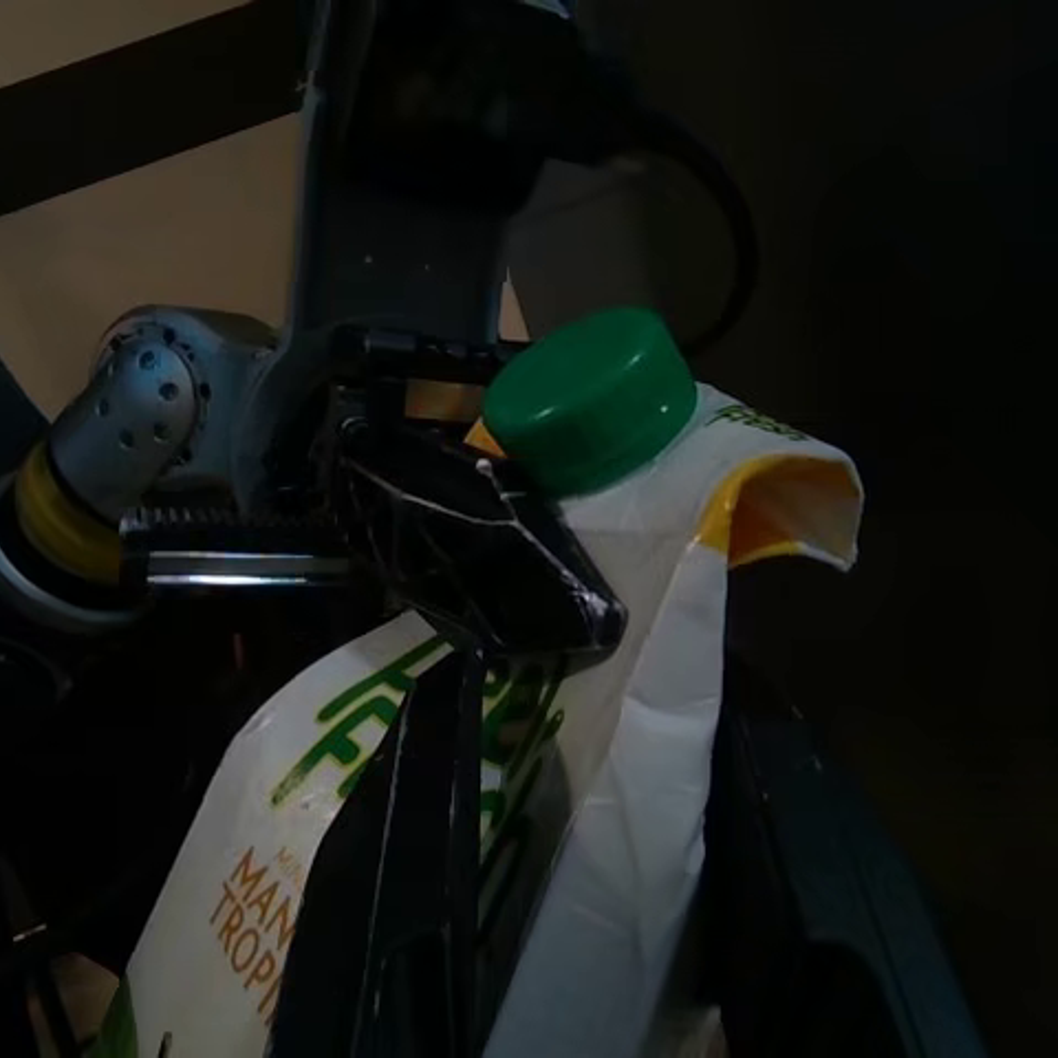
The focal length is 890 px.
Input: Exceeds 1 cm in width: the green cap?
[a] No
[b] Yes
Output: [b] Yes
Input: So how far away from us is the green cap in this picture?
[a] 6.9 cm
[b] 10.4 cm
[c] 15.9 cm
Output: [b] 10.4 cm
